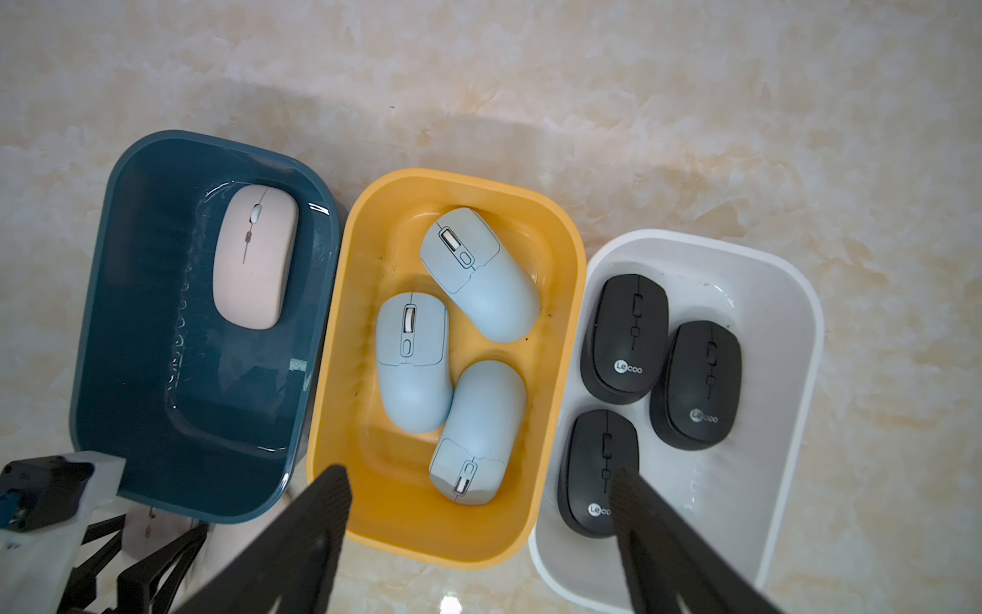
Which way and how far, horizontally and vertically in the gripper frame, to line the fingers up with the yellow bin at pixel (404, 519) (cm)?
left 6.0 cm, then down 16.8 cm
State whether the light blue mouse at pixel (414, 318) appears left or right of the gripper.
left
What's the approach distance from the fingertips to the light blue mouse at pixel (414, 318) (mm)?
about 169 mm
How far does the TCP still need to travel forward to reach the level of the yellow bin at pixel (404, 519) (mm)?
about 100 mm
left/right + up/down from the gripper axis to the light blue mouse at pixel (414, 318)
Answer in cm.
left 5.4 cm, then down 4.5 cm
